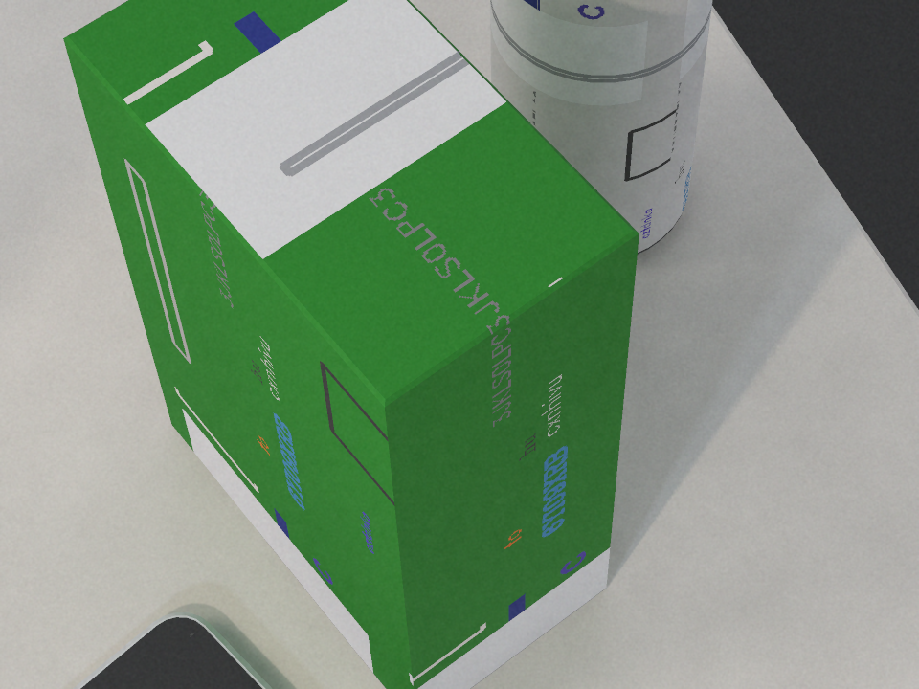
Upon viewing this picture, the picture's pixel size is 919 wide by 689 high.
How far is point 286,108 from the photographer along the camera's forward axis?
41.5 cm

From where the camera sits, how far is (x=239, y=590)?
540 millimetres

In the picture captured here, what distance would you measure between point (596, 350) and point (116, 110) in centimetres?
10.4

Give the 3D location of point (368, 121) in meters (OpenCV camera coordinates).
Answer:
(-0.017, -0.042, 0.414)

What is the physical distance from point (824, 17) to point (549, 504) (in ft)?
3.617

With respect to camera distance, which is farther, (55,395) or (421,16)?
(55,395)

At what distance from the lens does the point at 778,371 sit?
1.864 ft

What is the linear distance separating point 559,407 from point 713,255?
0.163 metres

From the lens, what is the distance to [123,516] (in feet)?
1.808

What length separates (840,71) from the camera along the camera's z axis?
4.899ft

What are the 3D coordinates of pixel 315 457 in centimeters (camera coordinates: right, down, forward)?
(-2.9, 2.3, 45.0)

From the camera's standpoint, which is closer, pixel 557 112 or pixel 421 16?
pixel 421 16

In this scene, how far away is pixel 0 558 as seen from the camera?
546 mm

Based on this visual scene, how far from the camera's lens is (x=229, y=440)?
51.3cm

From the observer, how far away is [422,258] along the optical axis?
39.8cm

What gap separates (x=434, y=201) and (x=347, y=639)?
0.530ft

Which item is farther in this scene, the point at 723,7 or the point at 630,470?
the point at 723,7

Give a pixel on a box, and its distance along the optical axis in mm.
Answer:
(371, 313), 392 mm
